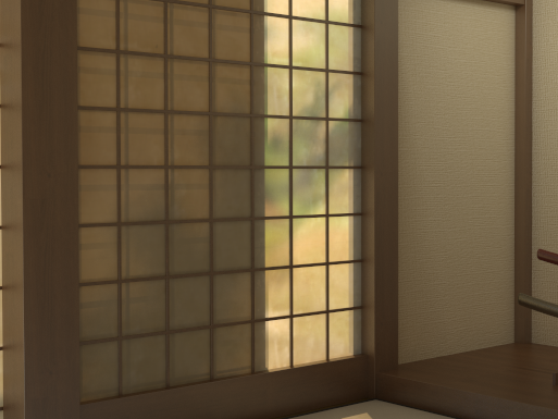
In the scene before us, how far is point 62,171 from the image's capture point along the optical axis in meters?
3.88

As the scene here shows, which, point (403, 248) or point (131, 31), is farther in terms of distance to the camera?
point (403, 248)

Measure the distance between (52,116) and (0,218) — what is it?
0.48 metres

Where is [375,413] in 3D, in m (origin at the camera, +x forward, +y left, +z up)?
(4.83, -0.48, -1.01)

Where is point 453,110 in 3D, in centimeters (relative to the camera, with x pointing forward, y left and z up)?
(568, -101, 58)

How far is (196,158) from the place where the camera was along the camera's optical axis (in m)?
4.45

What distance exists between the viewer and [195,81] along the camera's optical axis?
4.44 meters

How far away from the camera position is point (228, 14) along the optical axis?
4561 millimetres

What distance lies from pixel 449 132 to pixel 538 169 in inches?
29.7

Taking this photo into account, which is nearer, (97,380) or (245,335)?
(97,380)

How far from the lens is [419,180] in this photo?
18.0ft

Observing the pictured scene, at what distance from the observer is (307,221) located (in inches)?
194

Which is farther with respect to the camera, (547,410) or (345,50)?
(345,50)

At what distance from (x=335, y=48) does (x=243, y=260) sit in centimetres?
124

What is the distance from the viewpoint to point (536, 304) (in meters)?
5.13

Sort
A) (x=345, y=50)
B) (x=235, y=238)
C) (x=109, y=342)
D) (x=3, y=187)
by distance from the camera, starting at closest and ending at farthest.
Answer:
(x=3, y=187) → (x=109, y=342) → (x=235, y=238) → (x=345, y=50)

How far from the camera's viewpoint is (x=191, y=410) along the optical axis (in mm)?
4410

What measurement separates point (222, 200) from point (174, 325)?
63 centimetres

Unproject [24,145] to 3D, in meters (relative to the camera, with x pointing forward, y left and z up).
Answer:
(3.76, 1.01, 0.25)

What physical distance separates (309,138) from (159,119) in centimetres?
93

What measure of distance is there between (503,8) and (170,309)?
2980mm

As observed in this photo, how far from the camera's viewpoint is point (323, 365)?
4975mm

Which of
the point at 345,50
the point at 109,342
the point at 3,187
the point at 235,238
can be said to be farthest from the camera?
the point at 345,50
